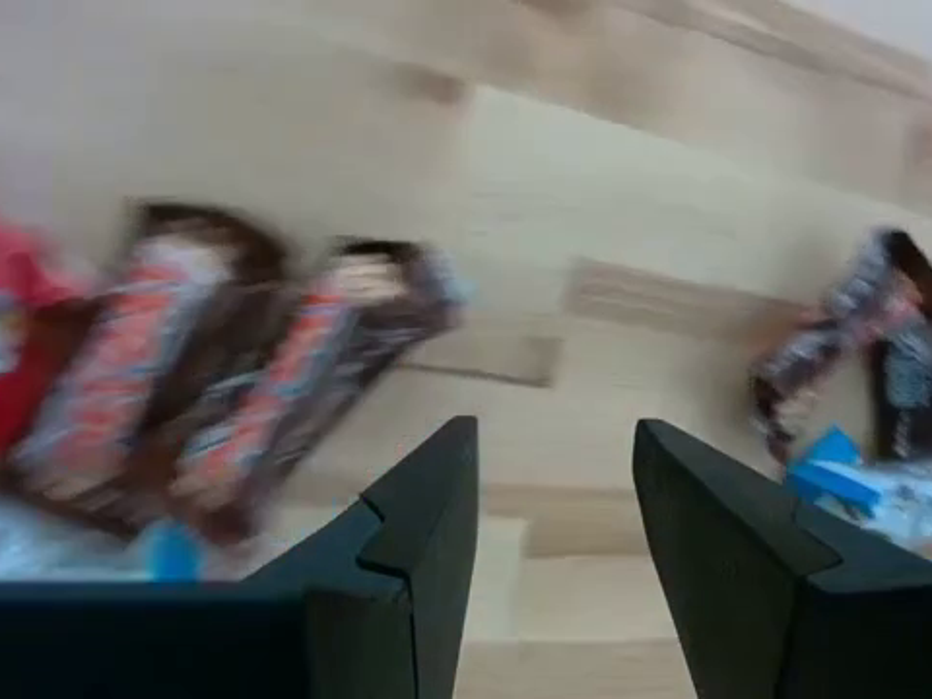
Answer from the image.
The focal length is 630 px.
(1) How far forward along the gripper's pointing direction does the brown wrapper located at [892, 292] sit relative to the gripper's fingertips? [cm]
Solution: 11.5 cm
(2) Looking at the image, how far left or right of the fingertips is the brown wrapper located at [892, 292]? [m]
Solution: 0.120 m right
